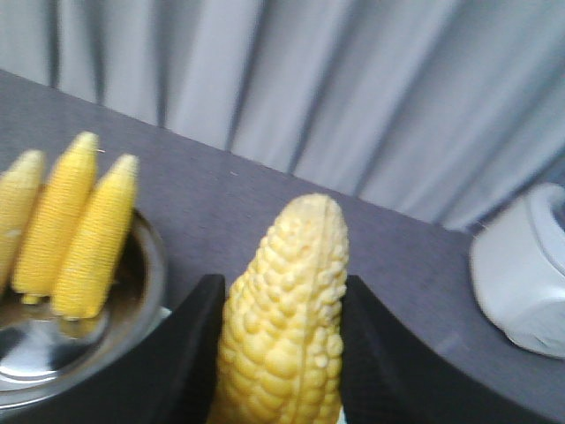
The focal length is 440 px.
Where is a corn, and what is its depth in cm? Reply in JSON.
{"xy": [281, 344], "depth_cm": 8.9}
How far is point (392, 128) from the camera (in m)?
0.683
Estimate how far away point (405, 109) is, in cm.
65.4
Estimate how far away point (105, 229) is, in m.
0.451
